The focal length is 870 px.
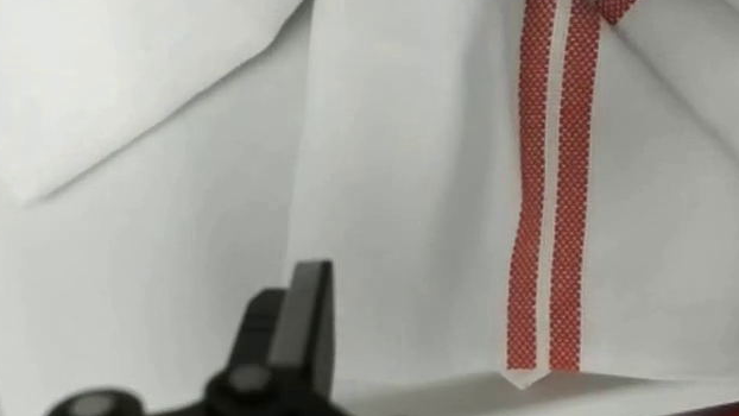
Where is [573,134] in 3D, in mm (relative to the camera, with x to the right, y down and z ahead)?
(61, -22, 257)

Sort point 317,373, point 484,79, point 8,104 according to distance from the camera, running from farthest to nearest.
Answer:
point 8,104, point 484,79, point 317,373

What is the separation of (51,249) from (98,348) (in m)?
0.039

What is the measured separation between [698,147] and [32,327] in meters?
0.229

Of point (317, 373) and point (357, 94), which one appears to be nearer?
point (317, 373)

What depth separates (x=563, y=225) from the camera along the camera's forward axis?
260 millimetres

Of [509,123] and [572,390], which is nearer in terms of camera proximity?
[509,123]

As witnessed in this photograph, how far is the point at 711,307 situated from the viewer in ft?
0.845

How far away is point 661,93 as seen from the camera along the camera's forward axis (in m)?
0.257

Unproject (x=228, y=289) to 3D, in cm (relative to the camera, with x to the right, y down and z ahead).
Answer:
(-4.9, 2.8, 30.8)

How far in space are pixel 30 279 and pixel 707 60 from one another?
234mm

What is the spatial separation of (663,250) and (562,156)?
0.041m

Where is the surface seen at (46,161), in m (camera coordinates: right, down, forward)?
(-0.105, -0.015, 0.287)

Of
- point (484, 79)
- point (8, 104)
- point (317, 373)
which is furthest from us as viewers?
point (8, 104)

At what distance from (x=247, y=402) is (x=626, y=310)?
178mm

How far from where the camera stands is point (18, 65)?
0.278 meters

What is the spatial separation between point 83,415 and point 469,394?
0.719ft

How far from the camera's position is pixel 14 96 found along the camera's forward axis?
28.1cm

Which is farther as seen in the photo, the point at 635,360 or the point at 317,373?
the point at 635,360

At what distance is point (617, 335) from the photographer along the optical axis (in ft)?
0.869

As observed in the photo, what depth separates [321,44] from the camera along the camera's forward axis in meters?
0.257

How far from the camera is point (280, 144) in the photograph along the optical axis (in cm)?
29.5

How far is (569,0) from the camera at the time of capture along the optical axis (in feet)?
0.831
